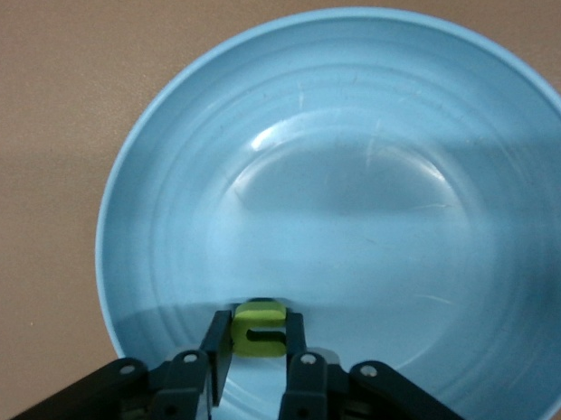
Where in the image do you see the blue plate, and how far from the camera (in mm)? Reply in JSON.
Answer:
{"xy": [349, 129], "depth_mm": 148}

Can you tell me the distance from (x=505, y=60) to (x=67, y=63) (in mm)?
176

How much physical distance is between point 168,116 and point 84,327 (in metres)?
0.119

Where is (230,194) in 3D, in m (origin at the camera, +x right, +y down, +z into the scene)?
(-0.022, -0.007, 0.155)

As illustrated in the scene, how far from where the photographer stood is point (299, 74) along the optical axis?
0.465 feet

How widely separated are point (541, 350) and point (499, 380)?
0.85 inches

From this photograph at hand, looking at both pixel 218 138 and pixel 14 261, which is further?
pixel 14 261

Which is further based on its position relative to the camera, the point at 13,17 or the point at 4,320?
the point at 4,320

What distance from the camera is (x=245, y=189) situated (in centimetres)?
15.5

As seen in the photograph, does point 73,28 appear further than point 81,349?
No

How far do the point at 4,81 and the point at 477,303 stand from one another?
0.773ft

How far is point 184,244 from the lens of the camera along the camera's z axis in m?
0.159

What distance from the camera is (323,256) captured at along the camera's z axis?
0.158m

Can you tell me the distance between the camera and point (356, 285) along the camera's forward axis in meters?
0.159

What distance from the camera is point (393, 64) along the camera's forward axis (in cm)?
13.7

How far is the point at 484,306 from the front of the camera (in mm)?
155

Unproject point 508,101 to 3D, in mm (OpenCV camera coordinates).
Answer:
(85, -40, 129)

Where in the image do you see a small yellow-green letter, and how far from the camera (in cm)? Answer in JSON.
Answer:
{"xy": [260, 327], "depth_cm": 15.4}

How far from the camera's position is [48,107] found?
0.521 ft
